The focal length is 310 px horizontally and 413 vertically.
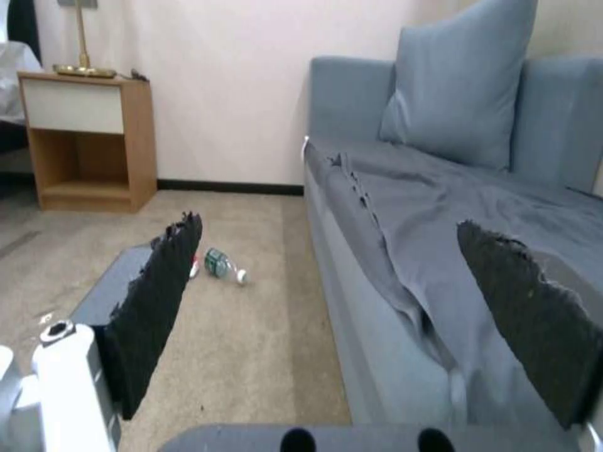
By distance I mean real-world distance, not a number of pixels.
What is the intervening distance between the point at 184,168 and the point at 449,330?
64.65 inches

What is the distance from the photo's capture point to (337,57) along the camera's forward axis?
1.540 m

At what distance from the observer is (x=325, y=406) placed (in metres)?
0.667

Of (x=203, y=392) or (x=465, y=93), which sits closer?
(x=203, y=392)

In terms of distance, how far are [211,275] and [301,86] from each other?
0.987 m

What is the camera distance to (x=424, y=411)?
11.95 inches

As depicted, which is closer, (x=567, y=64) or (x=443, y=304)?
(x=443, y=304)

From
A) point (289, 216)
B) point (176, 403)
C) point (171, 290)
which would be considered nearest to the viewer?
point (171, 290)

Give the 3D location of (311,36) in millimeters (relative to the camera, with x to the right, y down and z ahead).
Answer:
(48, -759, 1605)

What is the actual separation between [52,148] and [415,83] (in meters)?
1.654

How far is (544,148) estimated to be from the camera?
93.3cm

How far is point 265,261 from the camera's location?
116.0cm

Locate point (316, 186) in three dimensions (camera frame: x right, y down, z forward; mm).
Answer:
(48, -103, 1005)

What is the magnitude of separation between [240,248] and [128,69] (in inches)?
39.32

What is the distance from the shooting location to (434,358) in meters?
0.309

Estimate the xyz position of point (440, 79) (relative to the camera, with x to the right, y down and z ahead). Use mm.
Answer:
(540, -437, 1193)

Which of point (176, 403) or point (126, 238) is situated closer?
point (176, 403)

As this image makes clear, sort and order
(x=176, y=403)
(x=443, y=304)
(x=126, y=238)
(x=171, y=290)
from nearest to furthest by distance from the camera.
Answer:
(x=171, y=290)
(x=443, y=304)
(x=176, y=403)
(x=126, y=238)

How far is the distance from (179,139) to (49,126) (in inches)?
21.87

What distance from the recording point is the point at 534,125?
3.177 ft

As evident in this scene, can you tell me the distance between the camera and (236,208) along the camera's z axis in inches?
61.94

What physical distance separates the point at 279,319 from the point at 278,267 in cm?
25.7

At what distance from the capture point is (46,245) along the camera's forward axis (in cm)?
110.9
